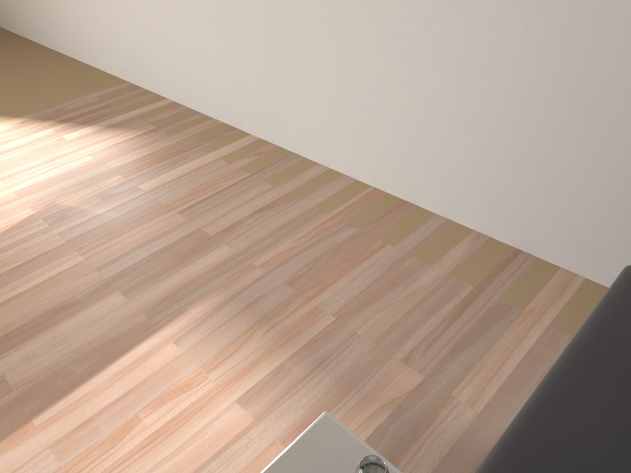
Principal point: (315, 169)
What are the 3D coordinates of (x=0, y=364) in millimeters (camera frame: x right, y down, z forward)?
(-971, 600, 1670)

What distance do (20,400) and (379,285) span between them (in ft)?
3.75

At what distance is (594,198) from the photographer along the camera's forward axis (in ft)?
5.61

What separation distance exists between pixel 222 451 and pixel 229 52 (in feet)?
6.45

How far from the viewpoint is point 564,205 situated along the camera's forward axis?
70.7 inches

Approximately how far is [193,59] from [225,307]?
5.64ft

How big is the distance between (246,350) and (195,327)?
20 cm

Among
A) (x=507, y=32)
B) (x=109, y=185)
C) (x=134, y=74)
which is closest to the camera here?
(x=507, y=32)

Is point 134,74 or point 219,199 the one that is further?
point 134,74

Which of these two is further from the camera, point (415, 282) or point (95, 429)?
point (415, 282)

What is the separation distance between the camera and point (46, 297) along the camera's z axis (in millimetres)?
1924

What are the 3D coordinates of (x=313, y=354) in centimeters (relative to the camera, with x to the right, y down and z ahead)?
(-1, 56, 163)

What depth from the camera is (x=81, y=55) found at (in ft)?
14.0

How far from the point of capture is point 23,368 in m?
1.65

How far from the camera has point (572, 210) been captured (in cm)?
178

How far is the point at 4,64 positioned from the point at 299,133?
120 inches

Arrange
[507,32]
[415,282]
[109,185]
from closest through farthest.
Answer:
[507,32] < [415,282] < [109,185]

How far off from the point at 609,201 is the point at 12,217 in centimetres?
236

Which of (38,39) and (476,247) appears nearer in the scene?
(476,247)

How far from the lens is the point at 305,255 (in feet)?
6.69

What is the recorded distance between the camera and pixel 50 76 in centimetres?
406

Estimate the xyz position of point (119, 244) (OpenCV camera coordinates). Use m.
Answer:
(-0.78, 0.30, 2.17)

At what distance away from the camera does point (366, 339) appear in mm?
1671
